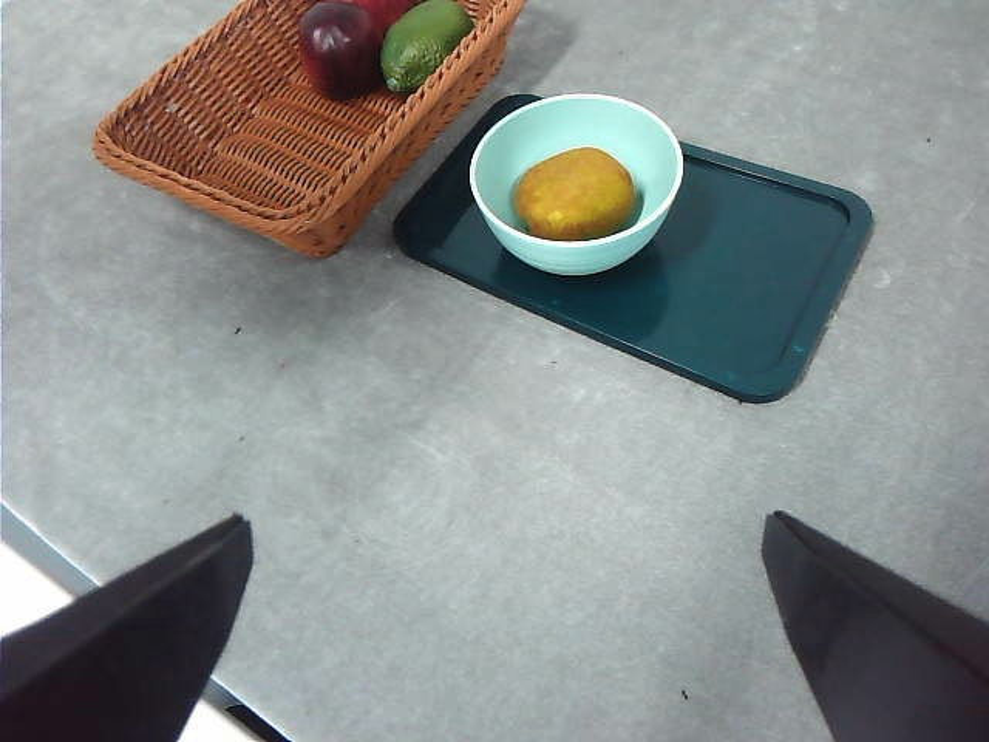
Measured from the camera, the dark red-purple fruit at (x=340, y=44) is 18.8 in away.
Width-wise, the bowl comes in at 4.6 in.
Of the green fruit at (x=424, y=44) and the tray, the camera is farther from the green fruit.
